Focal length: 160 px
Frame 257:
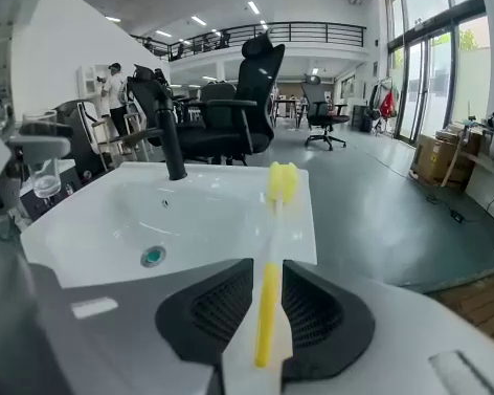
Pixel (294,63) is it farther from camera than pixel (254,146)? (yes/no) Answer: yes
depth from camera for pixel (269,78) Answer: Roughly 0.78 meters.
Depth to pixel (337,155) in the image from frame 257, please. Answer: Roughly 1.82 meters from the viewpoint.
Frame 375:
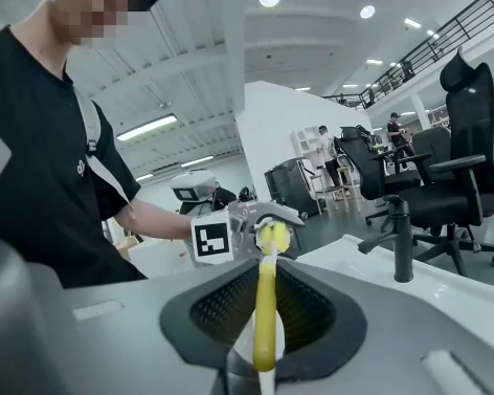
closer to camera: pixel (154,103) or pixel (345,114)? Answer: Pixel (154,103) is in front.
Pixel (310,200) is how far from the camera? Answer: Somewhere near 2.52 meters.
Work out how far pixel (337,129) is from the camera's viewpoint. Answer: 3.65 meters from the camera.
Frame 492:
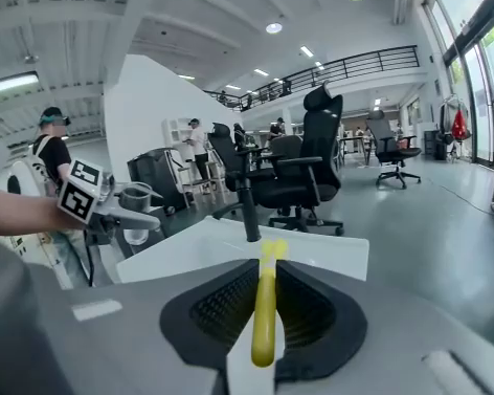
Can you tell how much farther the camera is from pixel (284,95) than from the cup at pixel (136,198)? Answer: Roughly 5.13 meters farther from the camera.
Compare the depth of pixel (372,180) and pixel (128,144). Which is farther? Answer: Pixel (128,144), I'd say.
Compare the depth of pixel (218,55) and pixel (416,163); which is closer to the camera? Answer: It's pixel (416,163).
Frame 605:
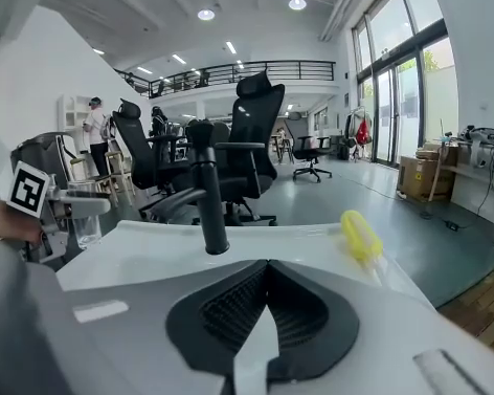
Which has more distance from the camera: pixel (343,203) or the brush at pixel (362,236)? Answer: Pixel (343,203) is deeper.
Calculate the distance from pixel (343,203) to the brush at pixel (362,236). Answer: Just about 1.50 meters.
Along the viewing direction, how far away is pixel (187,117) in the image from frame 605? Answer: It's roughly 6.11 meters from the lens.
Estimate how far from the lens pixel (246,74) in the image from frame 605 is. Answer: Roughly 4.80 meters.
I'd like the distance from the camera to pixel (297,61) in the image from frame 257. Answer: Pixel (297,61) in the image from frame 257 sits about 4.16 meters away.
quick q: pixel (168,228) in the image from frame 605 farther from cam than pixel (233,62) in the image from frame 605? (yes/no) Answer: no
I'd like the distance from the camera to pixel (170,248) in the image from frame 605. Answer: Its depth is about 0.30 meters.
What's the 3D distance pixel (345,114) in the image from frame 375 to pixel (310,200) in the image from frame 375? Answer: About 3.28 meters apart.
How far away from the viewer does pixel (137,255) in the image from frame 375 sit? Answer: That's 2.81 meters.
